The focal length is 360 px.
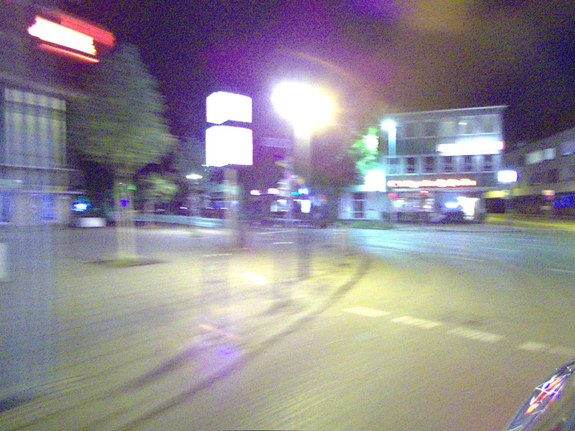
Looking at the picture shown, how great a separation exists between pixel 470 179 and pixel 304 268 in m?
30.0

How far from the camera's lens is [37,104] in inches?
100

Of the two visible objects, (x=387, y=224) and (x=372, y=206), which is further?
(x=372, y=206)

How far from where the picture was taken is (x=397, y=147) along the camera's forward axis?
1366 inches

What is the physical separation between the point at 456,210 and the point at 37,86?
1385 inches

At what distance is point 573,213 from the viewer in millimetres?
49893

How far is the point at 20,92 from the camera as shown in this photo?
2.52 meters

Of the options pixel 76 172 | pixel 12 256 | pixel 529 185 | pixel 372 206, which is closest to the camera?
pixel 12 256

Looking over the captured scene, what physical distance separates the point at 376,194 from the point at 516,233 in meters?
15.8

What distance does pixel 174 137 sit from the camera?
9101 mm

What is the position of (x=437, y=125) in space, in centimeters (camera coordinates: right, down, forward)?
(1367, -794, 3385)

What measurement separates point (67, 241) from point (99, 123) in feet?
24.1

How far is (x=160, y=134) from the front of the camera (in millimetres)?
9017

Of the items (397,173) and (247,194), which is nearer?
(397,173)

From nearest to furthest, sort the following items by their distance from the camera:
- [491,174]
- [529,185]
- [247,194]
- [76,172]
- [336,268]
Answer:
1. [336,268]
2. [76,172]
3. [491,174]
4. [247,194]
5. [529,185]

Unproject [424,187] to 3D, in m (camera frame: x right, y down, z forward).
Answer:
(12.58, -2.51, 34.03)

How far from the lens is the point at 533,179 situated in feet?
190

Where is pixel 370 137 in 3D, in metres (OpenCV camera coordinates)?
(6.61, -6.04, 29.30)

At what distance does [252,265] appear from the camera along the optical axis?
875 cm

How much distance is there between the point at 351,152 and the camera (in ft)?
96.5

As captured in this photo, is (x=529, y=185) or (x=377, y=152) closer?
(x=377, y=152)

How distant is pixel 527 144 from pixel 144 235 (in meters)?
62.4

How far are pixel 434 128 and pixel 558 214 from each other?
2808cm
